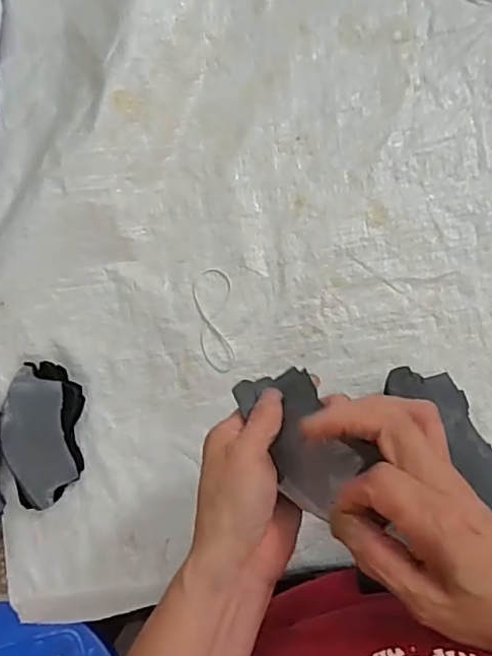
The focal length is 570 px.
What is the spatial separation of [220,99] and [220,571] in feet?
1.36

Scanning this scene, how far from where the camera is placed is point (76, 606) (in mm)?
512

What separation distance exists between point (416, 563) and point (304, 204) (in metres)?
0.34

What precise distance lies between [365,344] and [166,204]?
0.725ft

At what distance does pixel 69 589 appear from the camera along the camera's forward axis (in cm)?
51.0

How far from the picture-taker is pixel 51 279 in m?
0.52

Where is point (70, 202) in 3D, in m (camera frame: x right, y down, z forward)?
(-0.158, -0.112, 0.515)

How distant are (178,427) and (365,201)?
0.853ft

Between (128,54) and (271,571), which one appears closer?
(271,571)

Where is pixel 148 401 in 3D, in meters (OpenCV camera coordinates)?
(-0.089, 0.067, 0.518)

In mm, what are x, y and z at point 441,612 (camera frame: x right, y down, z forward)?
(86, 125, 249)

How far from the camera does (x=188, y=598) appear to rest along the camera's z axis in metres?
0.29

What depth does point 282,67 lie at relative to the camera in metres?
0.54

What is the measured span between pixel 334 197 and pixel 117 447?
298 millimetres

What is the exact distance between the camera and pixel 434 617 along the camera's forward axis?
0.819 ft

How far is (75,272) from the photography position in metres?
0.53

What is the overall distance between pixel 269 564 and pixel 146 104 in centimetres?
40.5

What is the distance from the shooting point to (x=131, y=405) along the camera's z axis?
520mm

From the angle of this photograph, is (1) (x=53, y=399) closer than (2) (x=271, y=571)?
No

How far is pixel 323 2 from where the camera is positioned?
537mm

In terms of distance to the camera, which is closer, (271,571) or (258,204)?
(271,571)
